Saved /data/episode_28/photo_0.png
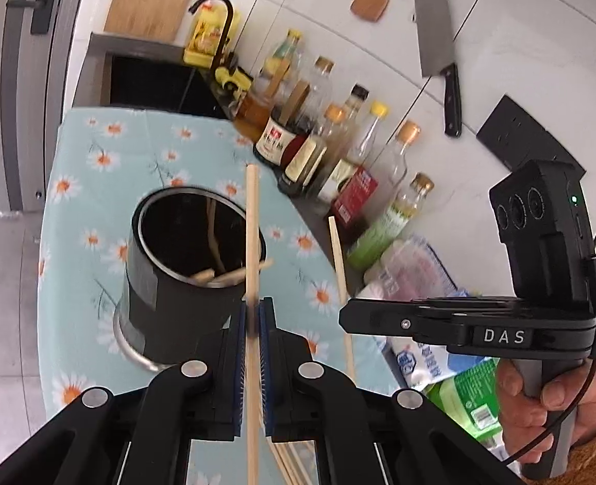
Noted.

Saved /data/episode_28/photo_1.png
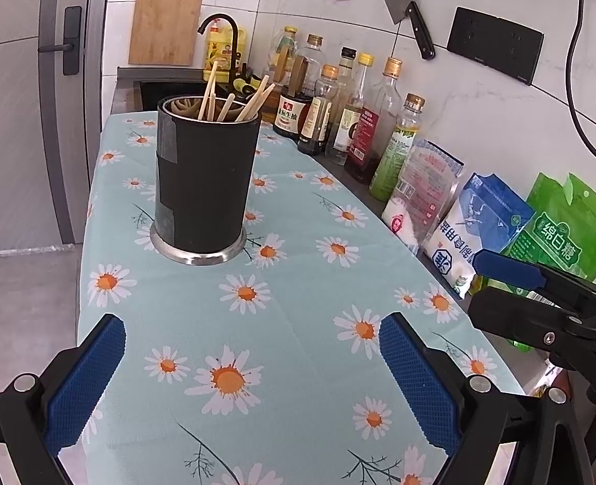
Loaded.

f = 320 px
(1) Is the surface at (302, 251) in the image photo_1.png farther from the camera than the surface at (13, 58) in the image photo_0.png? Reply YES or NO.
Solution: NO
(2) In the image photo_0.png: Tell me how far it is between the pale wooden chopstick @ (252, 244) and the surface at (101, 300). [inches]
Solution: 10.8 inches
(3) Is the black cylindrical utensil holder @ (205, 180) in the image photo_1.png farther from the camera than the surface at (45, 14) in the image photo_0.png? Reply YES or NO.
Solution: NO
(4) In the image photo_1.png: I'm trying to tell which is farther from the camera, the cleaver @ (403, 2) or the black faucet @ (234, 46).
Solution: The black faucet
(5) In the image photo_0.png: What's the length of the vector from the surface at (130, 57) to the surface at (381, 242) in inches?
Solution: 36.7 inches
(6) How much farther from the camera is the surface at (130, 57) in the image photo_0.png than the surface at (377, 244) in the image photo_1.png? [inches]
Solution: 12.6 inches
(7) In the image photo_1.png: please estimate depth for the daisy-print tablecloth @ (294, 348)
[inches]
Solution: 11.6 inches
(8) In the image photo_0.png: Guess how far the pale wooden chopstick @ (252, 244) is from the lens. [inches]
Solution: 5.2 inches
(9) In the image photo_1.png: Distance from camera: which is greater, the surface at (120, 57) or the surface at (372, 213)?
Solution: The surface at (120, 57)
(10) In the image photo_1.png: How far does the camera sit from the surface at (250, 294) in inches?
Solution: 13.1 inches
